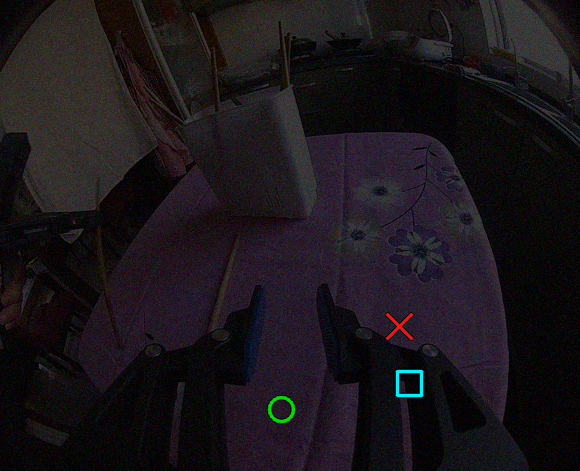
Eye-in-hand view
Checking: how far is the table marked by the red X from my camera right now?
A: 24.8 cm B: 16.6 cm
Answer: B
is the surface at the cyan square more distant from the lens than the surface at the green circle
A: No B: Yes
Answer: A
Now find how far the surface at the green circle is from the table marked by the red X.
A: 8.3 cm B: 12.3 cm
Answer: B
